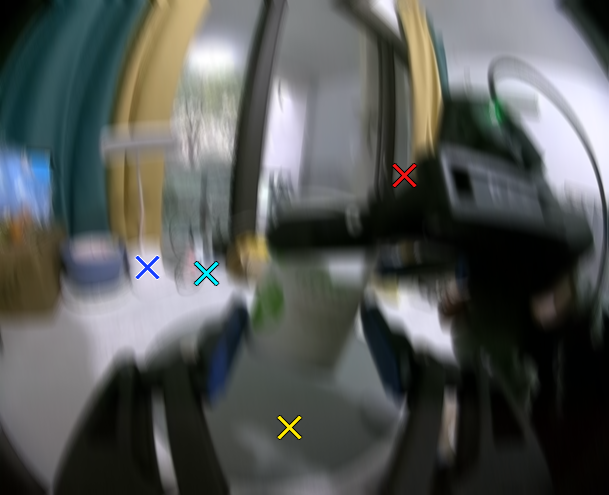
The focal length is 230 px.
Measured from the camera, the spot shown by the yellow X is 16.9 cm away.
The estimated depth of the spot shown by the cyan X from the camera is 51.2 cm.
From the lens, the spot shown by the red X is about 127.4 cm away.
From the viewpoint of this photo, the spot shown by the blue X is 43.2 cm away.
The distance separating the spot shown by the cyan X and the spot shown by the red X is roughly 123.6 cm.
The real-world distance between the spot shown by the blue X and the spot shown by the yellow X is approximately 44.1 cm.
